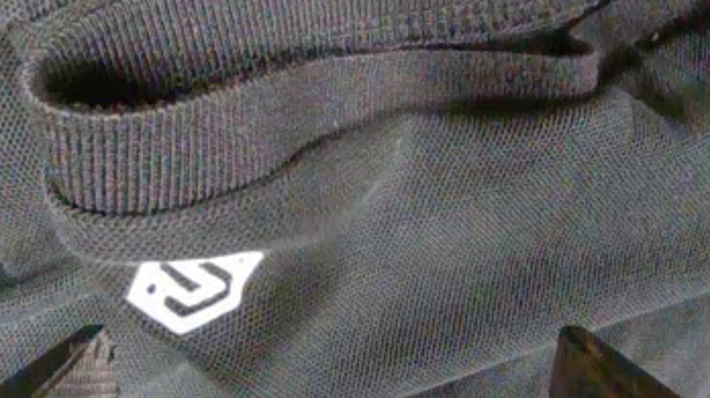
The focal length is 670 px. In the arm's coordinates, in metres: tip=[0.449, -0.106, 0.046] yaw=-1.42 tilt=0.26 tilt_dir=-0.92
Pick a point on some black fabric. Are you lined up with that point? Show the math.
Black fabric: at (672, 172)
Going straight down, the gripper lands at: (281, 198)
Gap right in the image ≈ 0.088 m
Gap up in the image ≈ 0.004 m
Image right, in the arm's axes = (cos(yaw), sin(yaw)) = (cos(-1.42), sin(-1.42)) = (0.150, -0.989)
Image up, in the arm's axes = (-sin(yaw), cos(yaw)) = (0.989, 0.150)
Move = gap right × image right + gap up × image up = 0.088 × (0.150, -0.989) + 0.004 × (0.989, 0.150) = (0.017, -0.086) m
New position = tip + move = (0.449, -0.106) + (0.017, -0.086) = (0.466, -0.192) m
Distance to move = √(0.017² + (-0.086)²) = 0.088 m
Lined up (within 0.02 m)? 0.088 ≥ 0.02, so no
